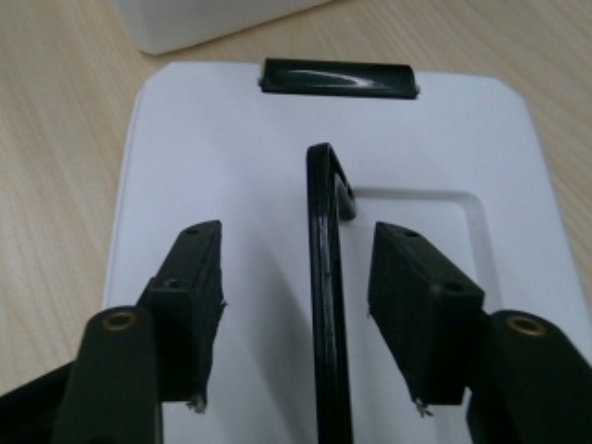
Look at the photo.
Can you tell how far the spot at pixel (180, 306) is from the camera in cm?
7.0 cm.
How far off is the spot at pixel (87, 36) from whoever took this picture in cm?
19.9 cm.
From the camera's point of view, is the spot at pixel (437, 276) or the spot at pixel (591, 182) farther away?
The spot at pixel (591, 182).
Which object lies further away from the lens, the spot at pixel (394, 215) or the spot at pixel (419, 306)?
The spot at pixel (394, 215).
